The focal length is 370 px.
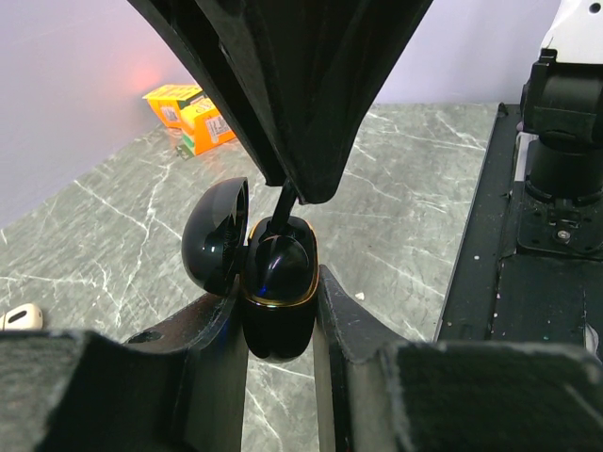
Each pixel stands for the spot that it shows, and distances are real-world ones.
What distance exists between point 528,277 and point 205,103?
58.6 centimetres

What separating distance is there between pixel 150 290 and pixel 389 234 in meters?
0.28

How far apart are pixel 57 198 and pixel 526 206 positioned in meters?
0.73

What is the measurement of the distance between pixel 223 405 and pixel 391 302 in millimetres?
272

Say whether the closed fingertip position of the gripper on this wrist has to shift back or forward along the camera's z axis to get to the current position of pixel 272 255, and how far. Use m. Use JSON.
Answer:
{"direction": "back", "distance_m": 0.045}

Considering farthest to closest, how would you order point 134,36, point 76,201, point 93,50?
point 134,36
point 93,50
point 76,201

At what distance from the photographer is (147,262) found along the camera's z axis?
46.1 centimetres

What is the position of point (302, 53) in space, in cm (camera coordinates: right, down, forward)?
(0.1, -4.2, 8.8)

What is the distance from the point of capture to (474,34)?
0.57 meters

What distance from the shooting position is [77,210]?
0.61m

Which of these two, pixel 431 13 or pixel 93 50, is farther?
pixel 93 50

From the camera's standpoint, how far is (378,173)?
49.7 centimetres

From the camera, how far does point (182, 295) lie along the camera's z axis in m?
0.40

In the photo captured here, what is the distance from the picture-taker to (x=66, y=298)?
0.44 meters

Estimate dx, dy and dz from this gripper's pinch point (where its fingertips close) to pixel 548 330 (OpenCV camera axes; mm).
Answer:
(196, 60, 130)

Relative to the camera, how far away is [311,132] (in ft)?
0.35

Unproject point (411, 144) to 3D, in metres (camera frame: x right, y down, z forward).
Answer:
(0.162, -0.122, 0.536)

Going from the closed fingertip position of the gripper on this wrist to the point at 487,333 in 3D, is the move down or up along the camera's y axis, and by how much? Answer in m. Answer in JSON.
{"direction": "down", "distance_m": 0.067}

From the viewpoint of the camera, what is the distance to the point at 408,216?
42.0cm

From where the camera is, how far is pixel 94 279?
1.508 ft

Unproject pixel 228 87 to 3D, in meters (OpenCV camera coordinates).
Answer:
(-0.020, -0.040, 0.104)

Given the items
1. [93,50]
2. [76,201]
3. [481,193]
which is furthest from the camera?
[93,50]

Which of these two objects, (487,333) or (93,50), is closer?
(487,333)

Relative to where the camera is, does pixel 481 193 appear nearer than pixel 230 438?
No

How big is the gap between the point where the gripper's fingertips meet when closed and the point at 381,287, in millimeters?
220

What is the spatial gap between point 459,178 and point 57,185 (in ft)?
2.30

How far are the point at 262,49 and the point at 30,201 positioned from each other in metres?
0.75
